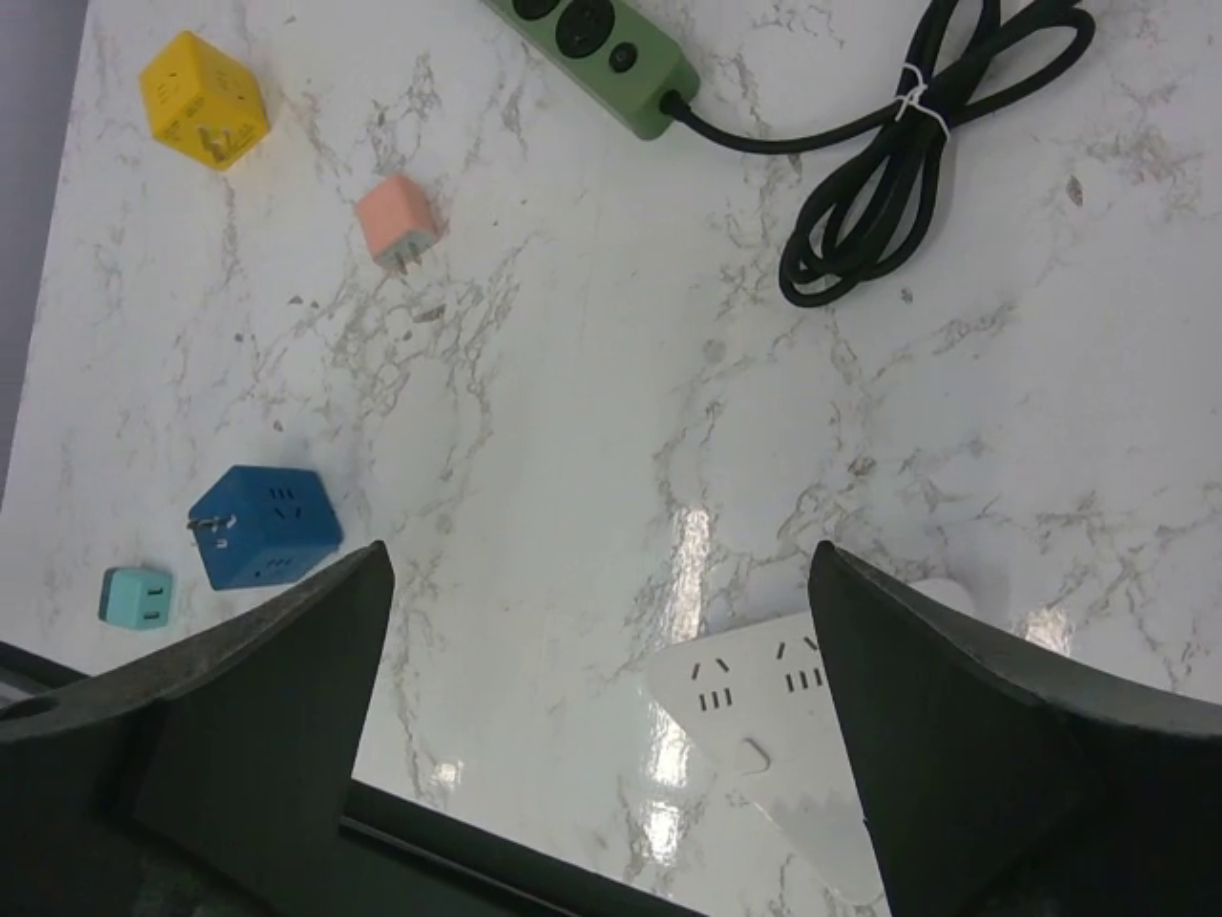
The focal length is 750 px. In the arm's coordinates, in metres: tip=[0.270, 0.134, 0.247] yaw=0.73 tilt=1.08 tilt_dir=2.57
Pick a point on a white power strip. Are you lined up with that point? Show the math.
White power strip: pixel (745, 692)
Spot straight below the gripper: (822, 568)
Error right in the image ≈ -0.030 m
Error up in the image ≈ -0.055 m
Image right, in the arm's axes = (cos(yaw), sin(yaw)) = (cos(0.73), sin(0.73)) = (0.745, 0.667)
Image up, in the arm's axes = (-sin(yaw), cos(yaw)) = (-0.667, 0.745)
Move = error right × image right + error up × image up = -0.030 × (0.745, 0.667) + (-0.055) × (-0.667, 0.745) = (0.014, -0.061) m
Goal = tip + move = (0.270, 0.134) + (0.014, -0.061) = (0.284, 0.073) m
Length of the move = √(0.014² + (-0.061)²) = 0.063 m
Lined up (within 0.02 m)? 0.063 ≥ 0.02, so no
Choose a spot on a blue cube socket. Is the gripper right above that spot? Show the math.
Blue cube socket: pixel (264, 524)
Spot straight below the gripper: (822, 568)
Error right in the image ≈ -0.316 m
Error up in the image ≈ 0.029 m
Image right, in the arm's axes = (cos(yaw), sin(yaw)) = (cos(0.73), sin(0.73)) = (0.745, 0.667)
Image up, in the arm's axes = (-sin(yaw), cos(yaw)) = (-0.667, 0.745)
Move = error right × image right + error up × image up = -0.316 × (0.745, 0.667) + 0.029 × (-0.667, 0.745) = (-0.255, -0.189) m
Goal = tip + move = (0.270, 0.134) + (-0.255, -0.189) = (0.015, -0.055) m
Length of the move = √((-0.255)² + (-0.189)²) = 0.317 m
Lined up (within 0.02 m)? 0.317 ≥ 0.02, so no
